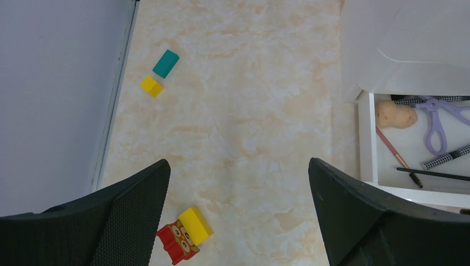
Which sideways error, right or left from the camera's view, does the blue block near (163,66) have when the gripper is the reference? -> Left.
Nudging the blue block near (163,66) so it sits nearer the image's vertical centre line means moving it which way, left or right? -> Right.
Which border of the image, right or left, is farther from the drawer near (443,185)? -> Left.
